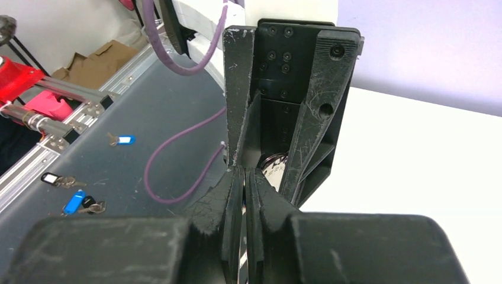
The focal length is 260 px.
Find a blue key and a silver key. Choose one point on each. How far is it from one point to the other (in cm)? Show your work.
Blue key: pixel (72, 206), depth ≈ 49.5 cm
Silver key: pixel (67, 181), depth ≈ 53.8 cm
Offset in the image plane ≈ 5.9 cm
Depth offset = 53.8 - 49.5 = 4.3 cm
Straight-line distance = √(offset in the image plane² + depth offset²) = √(5.9² + 4.3²) = 7.3 cm
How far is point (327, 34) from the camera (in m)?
0.139
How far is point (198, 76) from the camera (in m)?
0.709
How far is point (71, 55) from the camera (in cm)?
200.1
